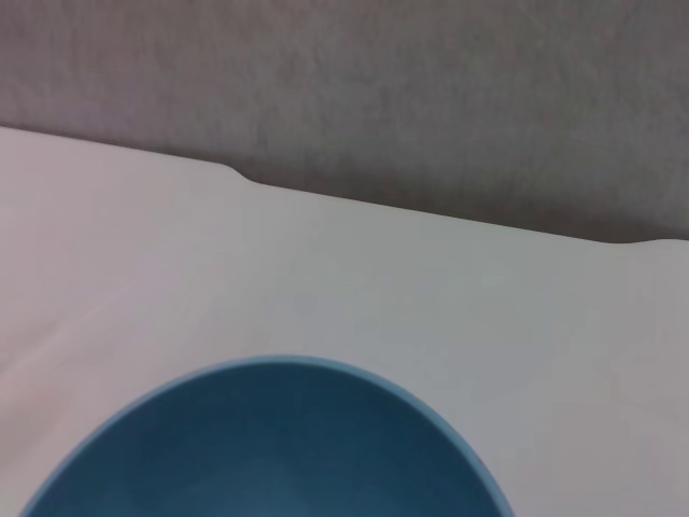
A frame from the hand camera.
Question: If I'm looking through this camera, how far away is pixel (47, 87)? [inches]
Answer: approx. 27.4 inches

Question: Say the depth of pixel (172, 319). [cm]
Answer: approx. 44.1 centimeters

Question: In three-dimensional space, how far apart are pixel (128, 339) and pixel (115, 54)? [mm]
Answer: approx. 339 millimeters

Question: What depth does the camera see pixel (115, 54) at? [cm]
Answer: approx. 63.7 centimeters

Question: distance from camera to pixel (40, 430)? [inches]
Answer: approx. 14.3 inches

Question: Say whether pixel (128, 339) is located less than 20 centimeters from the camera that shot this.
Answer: no

